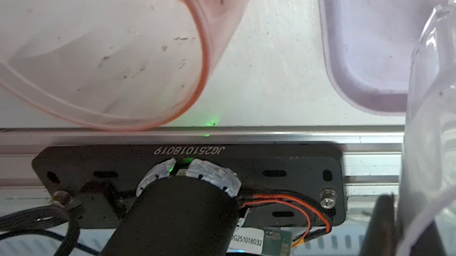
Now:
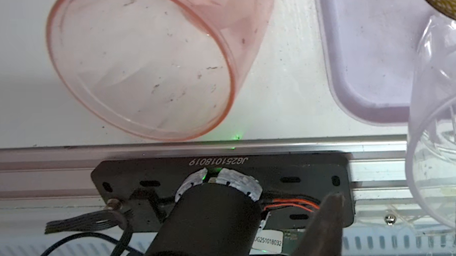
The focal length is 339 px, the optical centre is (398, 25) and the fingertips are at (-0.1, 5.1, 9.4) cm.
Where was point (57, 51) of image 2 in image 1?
out of view
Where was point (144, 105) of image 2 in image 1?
[87, 82]
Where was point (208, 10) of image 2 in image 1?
out of view
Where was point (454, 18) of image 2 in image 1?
out of view
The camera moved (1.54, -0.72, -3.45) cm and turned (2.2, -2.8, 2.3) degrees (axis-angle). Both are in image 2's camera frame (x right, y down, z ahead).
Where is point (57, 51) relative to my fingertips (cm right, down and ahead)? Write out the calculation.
Same point in image 1: out of view, so can't triangulate
Estimated depth: about 13.5 cm
Right of the camera = (x - centre x) * depth / focal length = (57 - 398) * 13.5 / 339 = -13.6 cm
Down from the camera = (y - centre y) * depth / focal length = (51 - 25) * 13.5 / 339 = 1.0 cm
From the fingertips = (right, down, depth) - fingertips = (-13.6, 1.0, 13.5) - (-0.1, 5.1, 9.4) = (-13.5, -4.1, 4.1) cm
Between the fingers? no
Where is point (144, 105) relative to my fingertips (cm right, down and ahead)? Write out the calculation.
Same point in image 1: (87, 82)
Lens distortion: small
With the camera's turn undone = (87, 82) rotated by (-2.2, 2.8, -2.3) degrees = (117, 105)
Shift in x = 117 - 144 = -27 px
Pixels from centre = 117 - 398 = -281 px
Depth = (focal length * move right - pixels from centre * move ahead) / shift = (339 * 1.54 - (-281) * (-3.45)) / (-27) = (522.06 - 969.45) / (-27) = -447.39 / (-27) = 16.6 cm
Right of the camera: about -12.5 cm
Down from the camera: about 3.7 cm
From the fingertips = (right, down, depth) - fingertips = (-12.5, 3.7, 16.6) - (-0.1, 5.1, 9.4) = (-12.4, -1.4, 7.2) cm
Between the fingers? no
